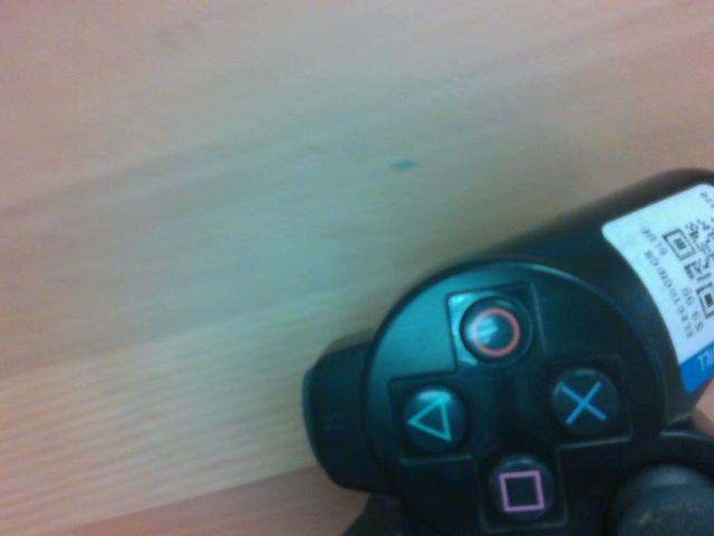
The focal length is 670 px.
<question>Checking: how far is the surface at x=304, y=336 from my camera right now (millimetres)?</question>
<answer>It's 182 millimetres away.</answer>
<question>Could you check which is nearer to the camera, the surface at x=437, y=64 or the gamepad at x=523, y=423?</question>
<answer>The gamepad at x=523, y=423, by the look of it.</answer>
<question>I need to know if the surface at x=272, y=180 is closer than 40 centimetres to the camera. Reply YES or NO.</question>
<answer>YES.</answer>
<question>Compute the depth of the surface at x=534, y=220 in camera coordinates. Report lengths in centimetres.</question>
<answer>Its depth is about 17.7 centimetres.</answer>
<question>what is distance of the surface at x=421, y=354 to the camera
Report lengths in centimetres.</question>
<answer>Somewhere near 10.7 centimetres.</answer>
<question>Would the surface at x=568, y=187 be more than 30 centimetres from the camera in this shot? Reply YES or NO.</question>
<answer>NO.</answer>
